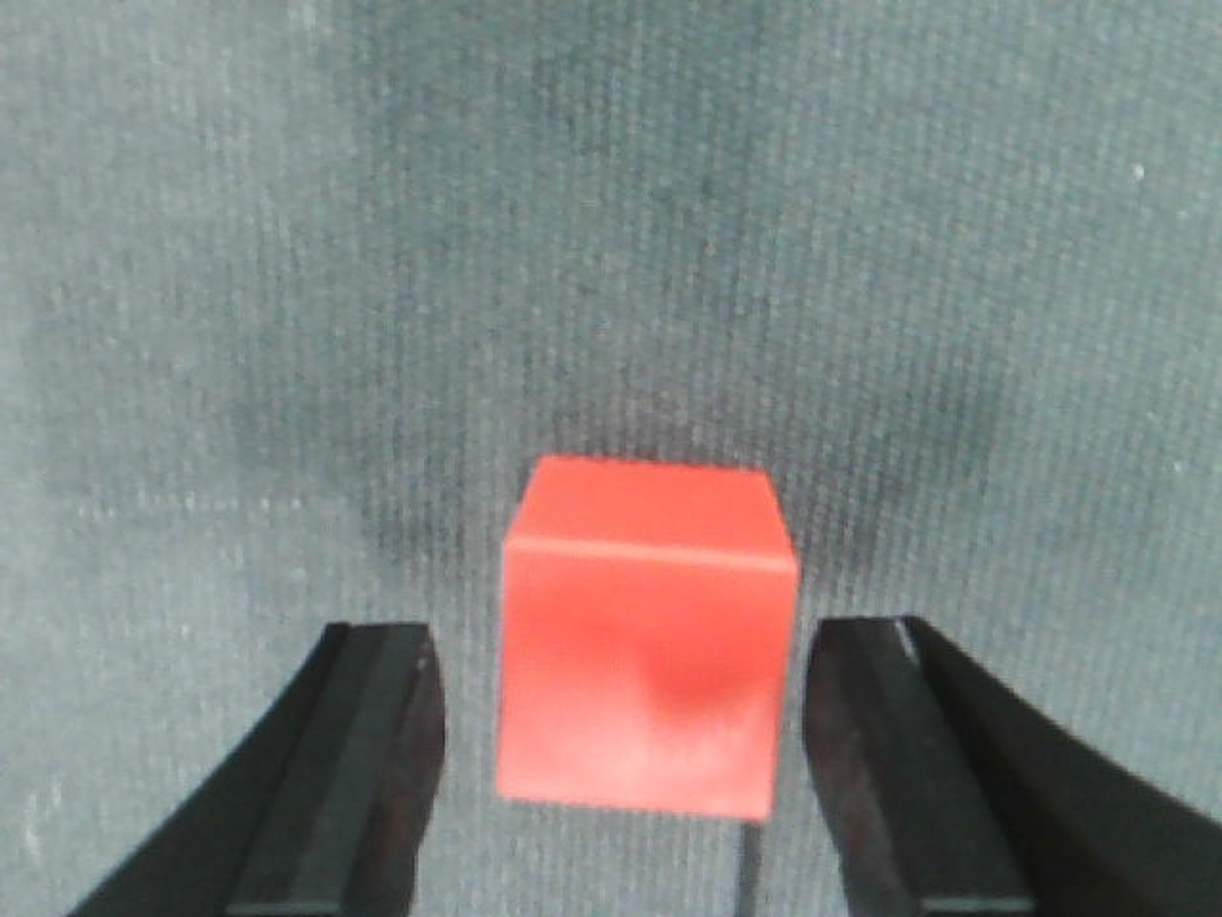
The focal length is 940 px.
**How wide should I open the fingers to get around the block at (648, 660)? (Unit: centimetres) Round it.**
The physical width of the block at (648, 660) comes out to 3 centimetres.

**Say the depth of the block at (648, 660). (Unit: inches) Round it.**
In camera coordinates, the block at (648, 660) has a depth of 4 inches.

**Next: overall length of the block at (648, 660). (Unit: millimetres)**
Judging from the image, the block at (648, 660) is about 45 millimetres long.

